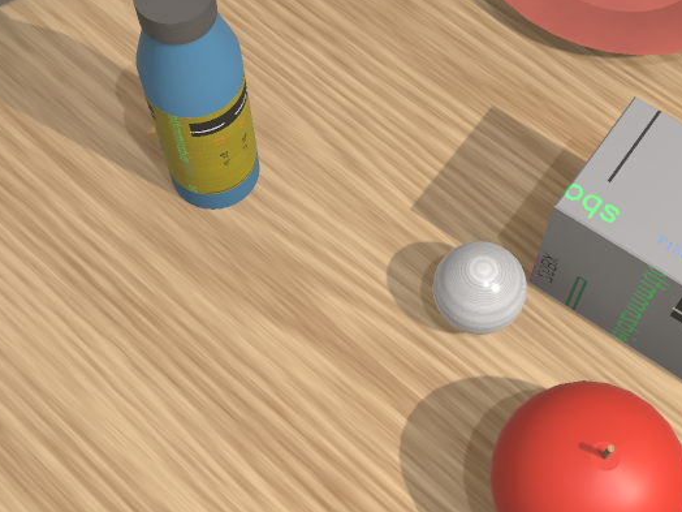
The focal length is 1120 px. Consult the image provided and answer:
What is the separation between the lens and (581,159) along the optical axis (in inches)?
20.85

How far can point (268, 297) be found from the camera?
50.2cm

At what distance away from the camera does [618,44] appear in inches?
21.13

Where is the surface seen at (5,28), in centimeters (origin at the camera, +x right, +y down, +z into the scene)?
(-17.1, -11.6, 56.7)

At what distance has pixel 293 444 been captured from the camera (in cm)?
47.4

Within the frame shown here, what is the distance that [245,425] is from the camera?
478 millimetres

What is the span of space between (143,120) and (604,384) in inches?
9.99

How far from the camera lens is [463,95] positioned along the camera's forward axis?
546 millimetres

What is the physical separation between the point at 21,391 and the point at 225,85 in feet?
0.533

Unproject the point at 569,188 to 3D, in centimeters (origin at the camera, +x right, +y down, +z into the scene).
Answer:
(8.9, -2.6, 43.9)

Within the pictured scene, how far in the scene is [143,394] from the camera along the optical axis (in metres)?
0.485

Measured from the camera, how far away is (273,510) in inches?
18.22
